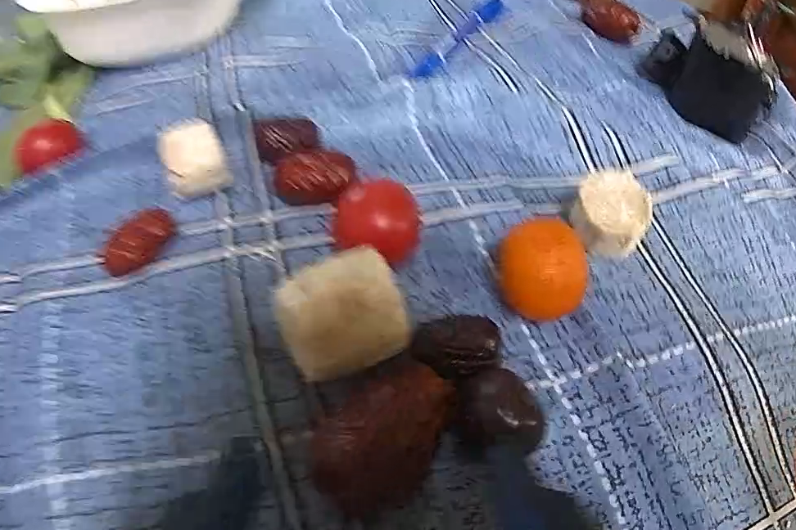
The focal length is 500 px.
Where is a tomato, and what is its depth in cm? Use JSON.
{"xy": [377, 219], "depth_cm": 15.6}
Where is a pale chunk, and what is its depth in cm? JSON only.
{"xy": [341, 312], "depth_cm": 12.7}
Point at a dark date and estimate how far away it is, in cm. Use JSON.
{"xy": [501, 410], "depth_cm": 12.5}
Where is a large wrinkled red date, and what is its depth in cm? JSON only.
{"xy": [377, 443], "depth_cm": 11.7}
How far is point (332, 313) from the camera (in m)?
0.127
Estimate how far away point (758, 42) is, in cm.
19.3
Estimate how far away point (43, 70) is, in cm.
22.1
